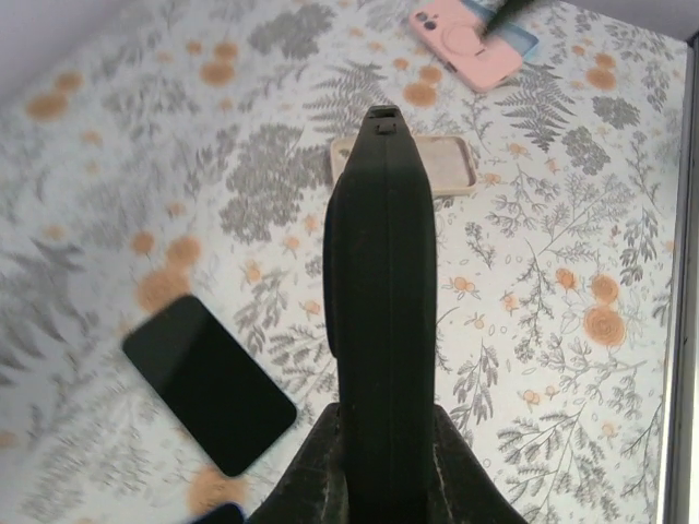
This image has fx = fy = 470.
Could you tell me how far apart pixel <404, 140> and pixel <283, 444> really are? 13.3 inches
I need to know: is pixel <120, 129> over 50 inches from the camera? no
How much distance separates the camera from pixel <593, 95>? 22.9 inches
